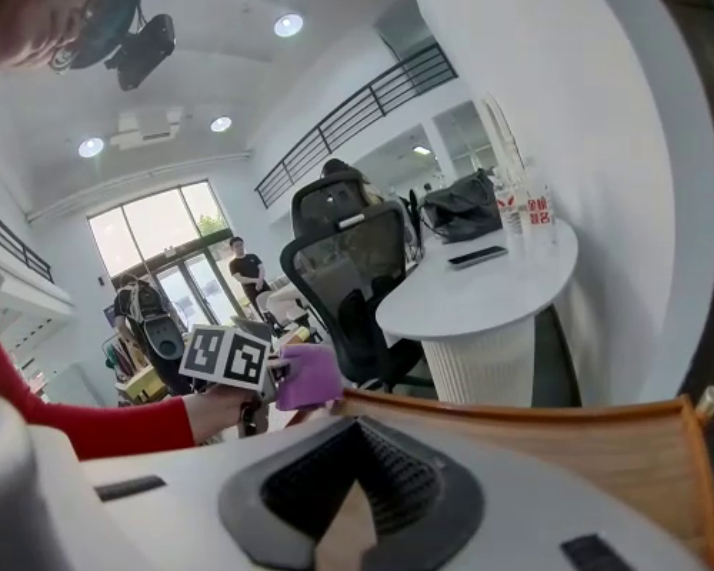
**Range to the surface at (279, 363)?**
31.8 cm

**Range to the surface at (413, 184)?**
486.6 cm

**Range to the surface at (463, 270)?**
55.0 cm

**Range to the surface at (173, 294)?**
409.3 cm

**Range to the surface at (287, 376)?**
33.5 cm

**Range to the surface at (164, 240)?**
407.8 cm

